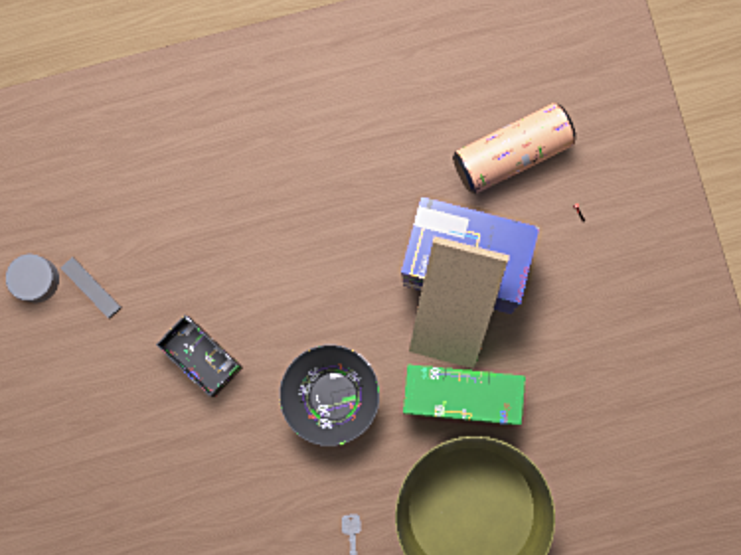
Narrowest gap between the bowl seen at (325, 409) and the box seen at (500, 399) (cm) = 2.7
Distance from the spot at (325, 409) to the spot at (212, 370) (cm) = 13.7
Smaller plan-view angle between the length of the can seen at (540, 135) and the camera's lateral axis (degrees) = 26
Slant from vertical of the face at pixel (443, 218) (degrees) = 90
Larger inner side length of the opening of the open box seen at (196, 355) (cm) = 8.1
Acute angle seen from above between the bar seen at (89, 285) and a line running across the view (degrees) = 46
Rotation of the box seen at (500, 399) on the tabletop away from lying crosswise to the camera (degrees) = 6
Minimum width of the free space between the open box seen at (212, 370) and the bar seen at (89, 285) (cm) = 6.6
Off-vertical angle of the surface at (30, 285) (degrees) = 89
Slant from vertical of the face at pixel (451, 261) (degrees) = 34
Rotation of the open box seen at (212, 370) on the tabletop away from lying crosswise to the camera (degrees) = 43
